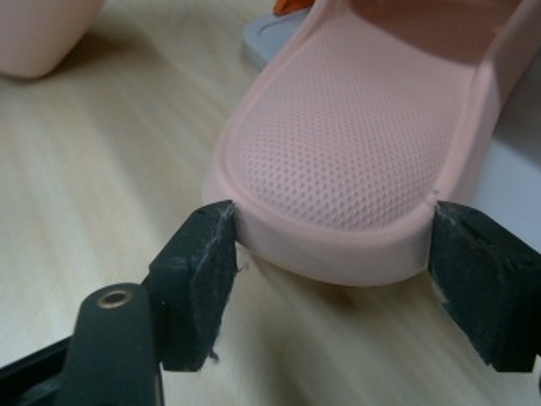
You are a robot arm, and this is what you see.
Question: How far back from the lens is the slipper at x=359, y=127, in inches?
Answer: 4.6 inches

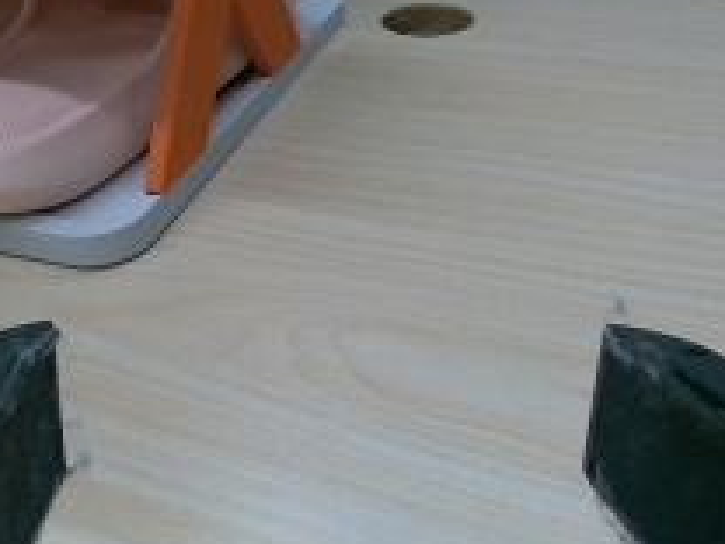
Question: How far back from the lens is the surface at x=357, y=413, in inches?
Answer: 7.9 inches

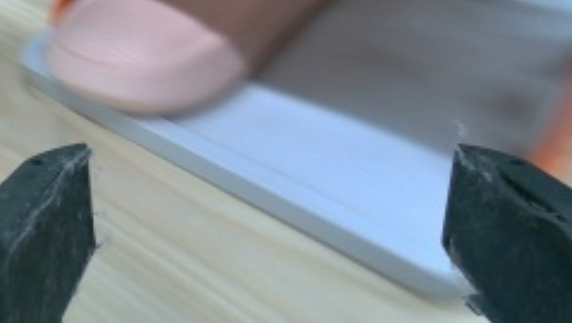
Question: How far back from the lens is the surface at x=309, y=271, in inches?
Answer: 7.0 inches

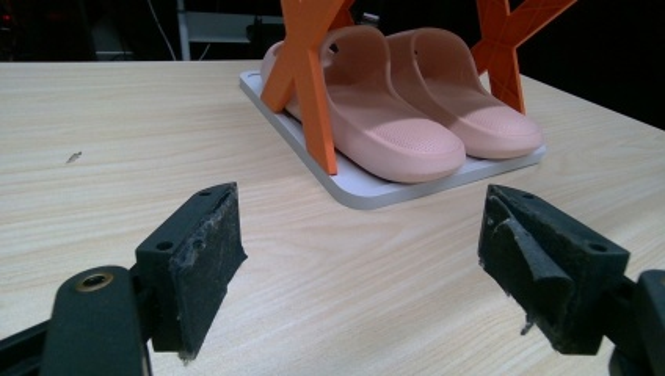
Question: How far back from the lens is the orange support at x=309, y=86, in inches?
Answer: 9.8 inches

